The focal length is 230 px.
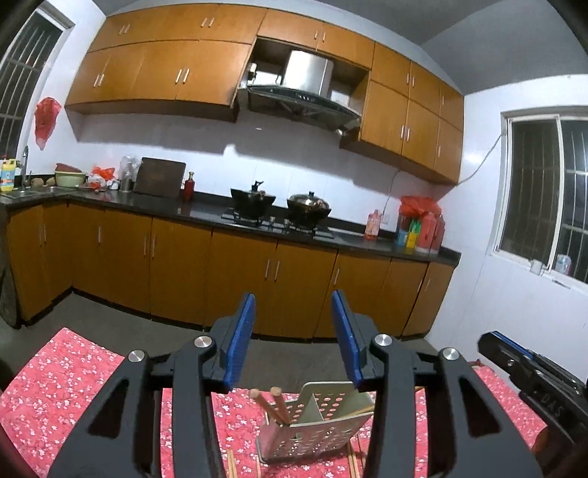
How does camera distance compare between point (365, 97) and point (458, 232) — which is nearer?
point (365, 97)

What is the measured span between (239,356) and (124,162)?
1999 mm

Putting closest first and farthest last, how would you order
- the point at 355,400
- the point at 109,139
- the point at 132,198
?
1. the point at 355,400
2. the point at 132,198
3. the point at 109,139

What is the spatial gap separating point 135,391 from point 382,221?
218.7 cm

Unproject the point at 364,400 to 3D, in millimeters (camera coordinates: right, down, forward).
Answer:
(93, 213, 241)

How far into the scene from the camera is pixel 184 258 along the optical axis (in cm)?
124.1

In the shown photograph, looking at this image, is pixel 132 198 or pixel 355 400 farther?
pixel 132 198

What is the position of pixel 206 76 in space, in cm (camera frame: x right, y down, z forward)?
(-59.0, -109.2, 119.5)

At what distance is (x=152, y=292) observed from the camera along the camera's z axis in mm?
1251

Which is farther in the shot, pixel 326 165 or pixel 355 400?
pixel 326 165

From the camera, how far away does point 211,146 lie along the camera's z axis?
5.421 ft

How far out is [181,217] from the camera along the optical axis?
119.2cm

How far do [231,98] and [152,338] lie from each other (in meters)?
1.598

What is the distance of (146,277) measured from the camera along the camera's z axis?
1221mm

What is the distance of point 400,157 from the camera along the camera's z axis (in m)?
1.608

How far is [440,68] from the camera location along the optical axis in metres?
1.463

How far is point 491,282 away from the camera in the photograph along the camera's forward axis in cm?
125.9

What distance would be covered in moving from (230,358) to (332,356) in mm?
1596

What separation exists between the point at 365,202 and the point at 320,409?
1.902m

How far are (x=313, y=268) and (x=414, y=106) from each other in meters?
1.545

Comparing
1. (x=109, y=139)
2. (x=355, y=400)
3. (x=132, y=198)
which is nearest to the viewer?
(x=355, y=400)

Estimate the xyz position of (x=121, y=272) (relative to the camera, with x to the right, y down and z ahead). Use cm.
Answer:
(-111.1, 21.8, 117.9)

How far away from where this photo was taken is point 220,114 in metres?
1.470
